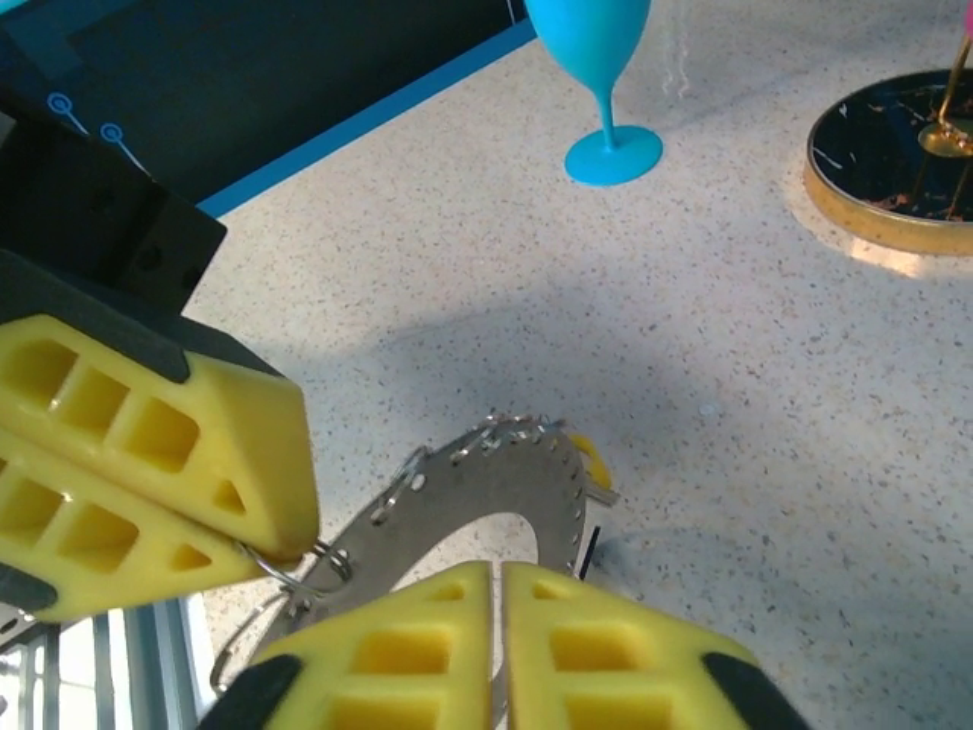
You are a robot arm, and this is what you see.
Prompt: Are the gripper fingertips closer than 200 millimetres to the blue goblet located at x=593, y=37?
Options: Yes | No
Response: No

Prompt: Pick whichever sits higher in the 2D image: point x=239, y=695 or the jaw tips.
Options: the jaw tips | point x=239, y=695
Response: the jaw tips

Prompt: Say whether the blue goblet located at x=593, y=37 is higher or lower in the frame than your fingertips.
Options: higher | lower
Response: higher

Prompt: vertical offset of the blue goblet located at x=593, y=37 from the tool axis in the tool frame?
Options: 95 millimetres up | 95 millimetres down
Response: 95 millimetres up

